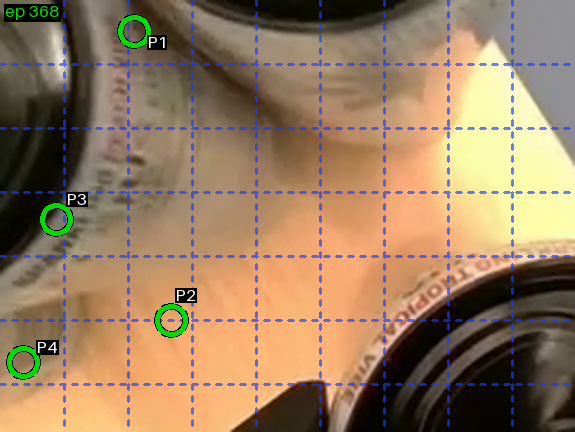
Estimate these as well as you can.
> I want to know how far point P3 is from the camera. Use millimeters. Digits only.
99
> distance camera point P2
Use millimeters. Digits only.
259
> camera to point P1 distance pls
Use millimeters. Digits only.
109
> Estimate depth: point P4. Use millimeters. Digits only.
233
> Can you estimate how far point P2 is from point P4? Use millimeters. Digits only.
44
